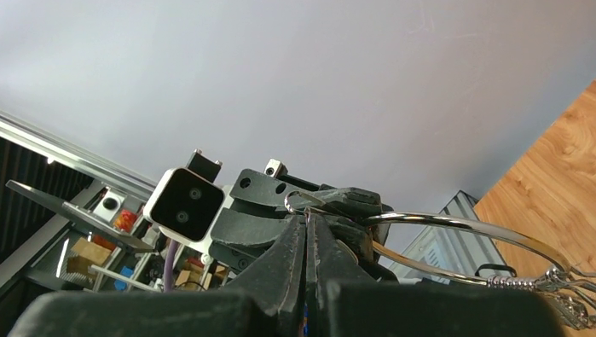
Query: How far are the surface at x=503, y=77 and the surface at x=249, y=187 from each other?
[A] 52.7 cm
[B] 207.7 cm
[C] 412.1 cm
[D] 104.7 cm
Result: A
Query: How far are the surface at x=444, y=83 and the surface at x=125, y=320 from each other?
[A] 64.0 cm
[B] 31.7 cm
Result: A
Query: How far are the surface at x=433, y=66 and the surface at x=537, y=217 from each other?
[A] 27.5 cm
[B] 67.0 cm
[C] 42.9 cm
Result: A
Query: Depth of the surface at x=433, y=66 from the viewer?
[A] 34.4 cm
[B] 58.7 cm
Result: B
